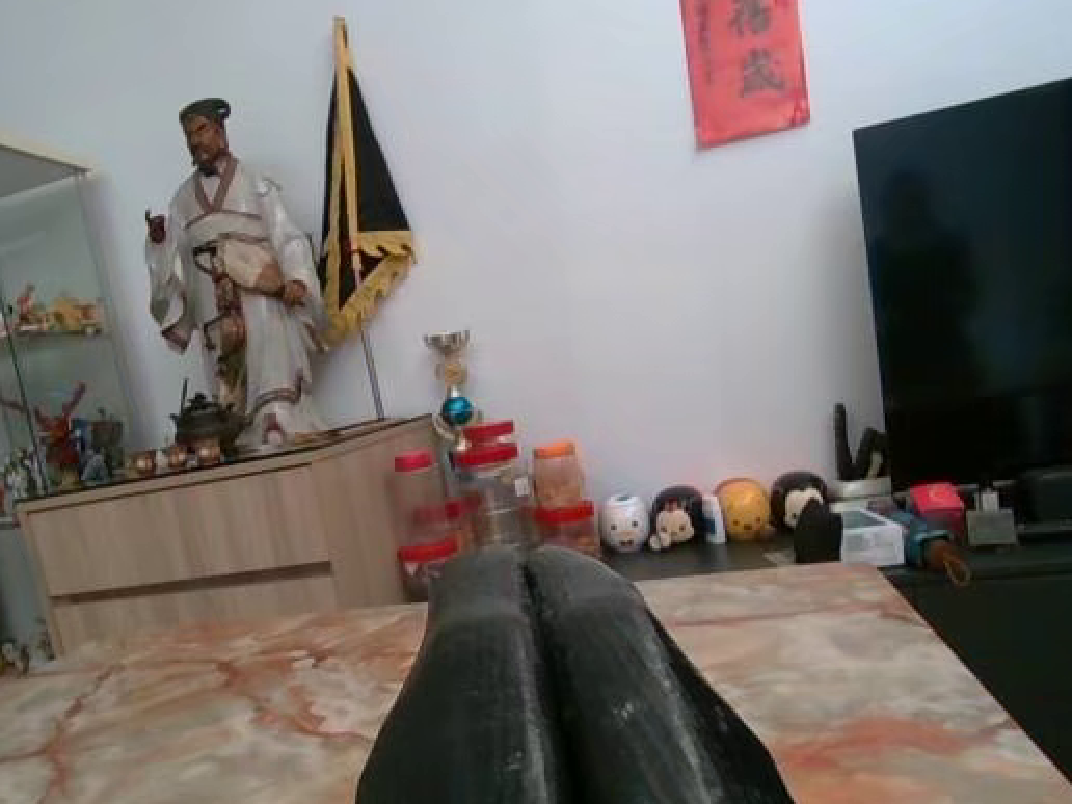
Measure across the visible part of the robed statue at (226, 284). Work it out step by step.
True size ~ 32.2 cm
Edges: (160, 324), (306, 237)
Apparent size = sqrt((306 - 160)**2 + (324 - 237)**2) = 170 px
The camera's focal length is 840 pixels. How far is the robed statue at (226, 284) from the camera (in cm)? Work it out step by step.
Distance = focal length * true size / apparent size = 840 * 32.2 / 170 = 159.1 cm
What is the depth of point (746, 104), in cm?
151.3
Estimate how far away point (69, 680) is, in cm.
86.8
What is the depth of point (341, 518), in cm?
128.5
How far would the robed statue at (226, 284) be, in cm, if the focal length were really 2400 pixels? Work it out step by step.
Distance = focal length * true size / apparent size = 2400 * 32.2 / 170 = 454.6 cm
